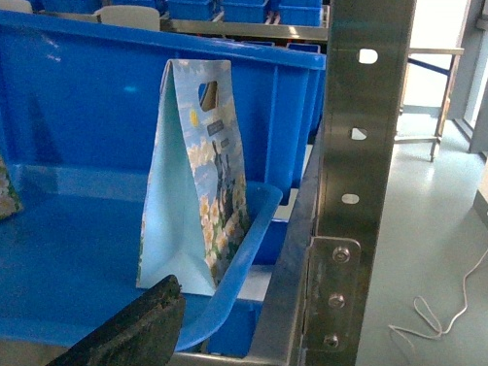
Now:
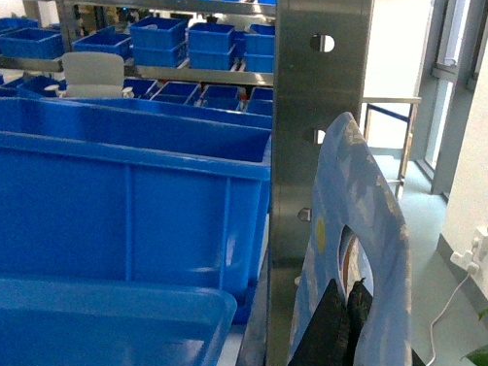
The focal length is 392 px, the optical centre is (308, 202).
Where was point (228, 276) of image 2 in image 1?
[273, 172]
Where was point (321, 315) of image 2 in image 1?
on the gripper
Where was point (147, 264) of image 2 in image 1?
hidden
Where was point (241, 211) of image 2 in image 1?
[287, 103]
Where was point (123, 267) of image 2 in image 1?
hidden
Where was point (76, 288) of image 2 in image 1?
[129, 179]
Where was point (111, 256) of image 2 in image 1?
hidden
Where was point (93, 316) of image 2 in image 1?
hidden
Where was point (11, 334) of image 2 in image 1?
[74, 213]
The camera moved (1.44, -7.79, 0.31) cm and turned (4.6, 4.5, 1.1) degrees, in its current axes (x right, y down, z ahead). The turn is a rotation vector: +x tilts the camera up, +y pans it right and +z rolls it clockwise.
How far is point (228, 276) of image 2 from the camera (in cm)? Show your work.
Same point in image 1: (273, 172)
Lens distortion: small
Corrected for the turn = (273, 172) rotated by (-4.6, -4.5, -1.1) degrees = (242, 204)
Disparity in y = 204 - 276 = -72 px
Pixels from centre = 204 - 202 = 2 px
Depth = (focal length * move down - pixels from centre * move ahead) / disparity = (392 * (-7.79) - 2 * 0.31) / (-72) = (-3053.68 - 0.62) / (-72) = -3054.3 / (-72) = 42.4 cm
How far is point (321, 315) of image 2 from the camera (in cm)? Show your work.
Same point in image 1: it moves with the camera, so can't triangulate
Estimated depth ~ 8.1 cm
